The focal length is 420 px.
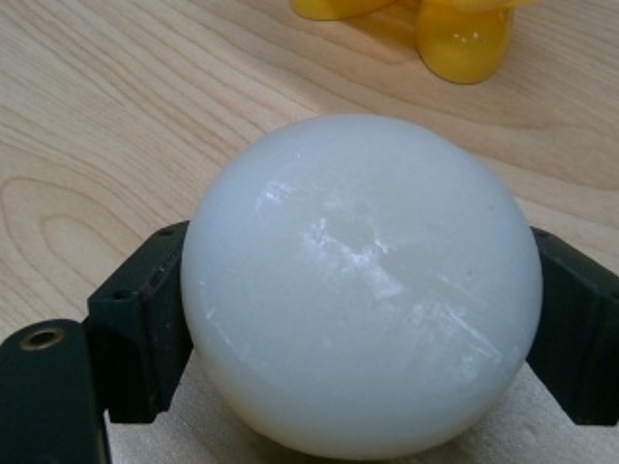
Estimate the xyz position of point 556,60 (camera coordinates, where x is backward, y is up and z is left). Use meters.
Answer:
(-0.151, 0.062, -0.090)

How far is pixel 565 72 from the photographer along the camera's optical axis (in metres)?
0.148

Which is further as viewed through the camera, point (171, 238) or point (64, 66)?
point (64, 66)

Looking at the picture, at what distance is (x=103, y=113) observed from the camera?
0.145 metres

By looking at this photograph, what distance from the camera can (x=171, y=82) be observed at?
150 mm

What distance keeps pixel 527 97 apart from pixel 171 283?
132 millimetres

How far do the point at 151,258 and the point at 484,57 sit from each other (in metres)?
0.125

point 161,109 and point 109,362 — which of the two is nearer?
point 109,362

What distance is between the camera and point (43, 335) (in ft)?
0.209

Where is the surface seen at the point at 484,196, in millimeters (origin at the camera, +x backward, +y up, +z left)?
(-73, 6, -31)

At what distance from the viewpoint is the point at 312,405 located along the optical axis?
0.201 feet

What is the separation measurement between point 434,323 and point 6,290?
114mm

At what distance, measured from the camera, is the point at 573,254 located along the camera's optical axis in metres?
0.079

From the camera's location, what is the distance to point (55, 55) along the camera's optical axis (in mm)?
159

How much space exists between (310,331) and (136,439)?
0.204 ft

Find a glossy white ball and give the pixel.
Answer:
(360, 285)

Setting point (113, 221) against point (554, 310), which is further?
point (113, 221)

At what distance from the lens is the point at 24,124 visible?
0.469ft
